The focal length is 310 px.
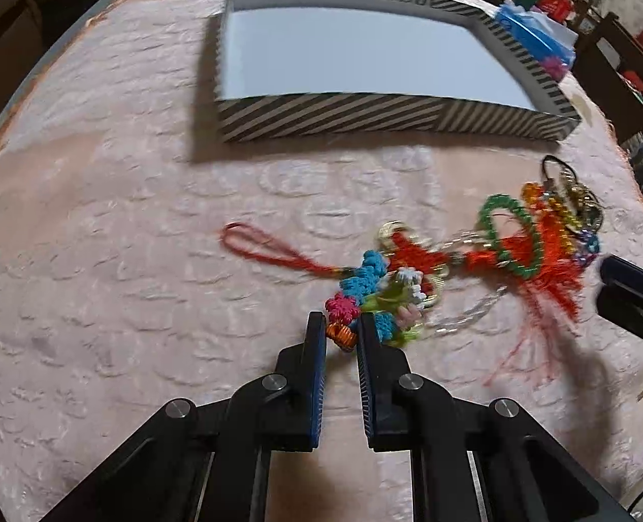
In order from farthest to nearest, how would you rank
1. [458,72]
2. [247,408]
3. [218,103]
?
[458,72]
[218,103]
[247,408]

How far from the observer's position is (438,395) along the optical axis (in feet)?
0.237

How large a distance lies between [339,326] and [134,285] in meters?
0.113

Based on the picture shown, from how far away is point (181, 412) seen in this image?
68mm

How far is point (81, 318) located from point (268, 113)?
16.1 cm

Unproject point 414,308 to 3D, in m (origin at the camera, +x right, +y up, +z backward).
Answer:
(0.043, -0.022, -0.139)

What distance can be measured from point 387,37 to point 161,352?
0.334 meters

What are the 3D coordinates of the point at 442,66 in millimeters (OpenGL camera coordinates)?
(117, 192, -249)

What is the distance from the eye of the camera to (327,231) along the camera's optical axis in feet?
0.561

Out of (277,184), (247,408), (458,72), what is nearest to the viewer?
(247,408)

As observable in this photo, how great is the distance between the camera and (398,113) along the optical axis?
18.4 cm

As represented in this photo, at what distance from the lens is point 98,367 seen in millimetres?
128

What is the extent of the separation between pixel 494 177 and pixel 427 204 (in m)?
0.071

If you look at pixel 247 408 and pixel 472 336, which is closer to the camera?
pixel 247 408

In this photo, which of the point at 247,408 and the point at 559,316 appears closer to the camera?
the point at 247,408

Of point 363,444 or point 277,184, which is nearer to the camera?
point 363,444

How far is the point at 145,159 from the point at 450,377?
0.746 ft

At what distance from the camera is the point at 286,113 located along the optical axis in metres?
0.170

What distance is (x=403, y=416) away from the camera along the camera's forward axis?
0.071 metres

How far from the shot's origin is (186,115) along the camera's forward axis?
0.193 metres

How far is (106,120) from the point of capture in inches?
7.29

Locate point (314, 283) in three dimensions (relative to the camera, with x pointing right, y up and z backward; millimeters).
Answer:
(-4, -11, -160)

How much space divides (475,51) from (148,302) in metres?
0.408
